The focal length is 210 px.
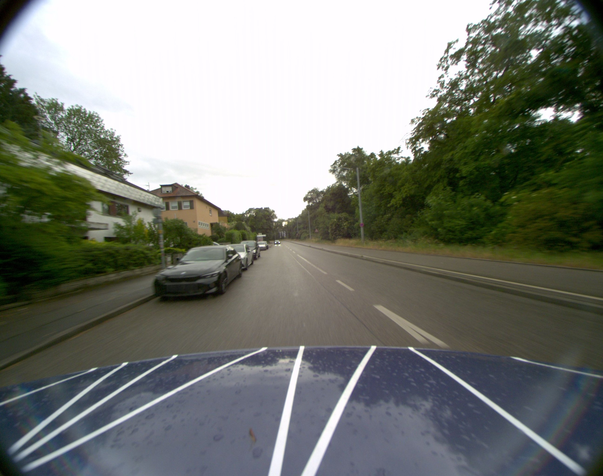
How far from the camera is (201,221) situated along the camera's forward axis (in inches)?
1304

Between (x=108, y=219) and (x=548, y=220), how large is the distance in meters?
24.8

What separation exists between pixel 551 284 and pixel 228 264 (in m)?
9.27

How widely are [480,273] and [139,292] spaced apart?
1148 cm

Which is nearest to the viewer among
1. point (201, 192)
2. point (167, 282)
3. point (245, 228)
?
point (167, 282)

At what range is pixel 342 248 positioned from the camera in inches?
950

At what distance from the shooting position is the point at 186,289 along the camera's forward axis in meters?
5.56

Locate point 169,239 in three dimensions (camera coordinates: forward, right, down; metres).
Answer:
(19.93, -12.56, -0.04)

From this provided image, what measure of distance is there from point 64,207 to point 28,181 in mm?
2449

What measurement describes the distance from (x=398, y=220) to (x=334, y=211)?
2791 centimetres

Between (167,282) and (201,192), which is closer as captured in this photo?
(167,282)

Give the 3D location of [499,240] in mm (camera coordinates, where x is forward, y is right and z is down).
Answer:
(11086, 10307, 13)

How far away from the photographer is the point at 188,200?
3158 centimetres

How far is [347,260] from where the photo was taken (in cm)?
1451

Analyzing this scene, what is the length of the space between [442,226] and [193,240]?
18493 millimetres

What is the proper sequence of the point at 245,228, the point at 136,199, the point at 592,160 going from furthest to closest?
the point at 245,228 → the point at 136,199 → the point at 592,160

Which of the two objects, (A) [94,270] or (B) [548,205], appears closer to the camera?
(A) [94,270]

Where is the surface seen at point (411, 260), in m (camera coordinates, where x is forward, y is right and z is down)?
(11.51, 5.91, 1.07)

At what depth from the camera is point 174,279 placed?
546 centimetres

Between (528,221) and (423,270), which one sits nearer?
(423,270)

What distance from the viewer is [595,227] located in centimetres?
747

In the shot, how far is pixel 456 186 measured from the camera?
17.2 metres

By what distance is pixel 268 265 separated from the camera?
13.8m
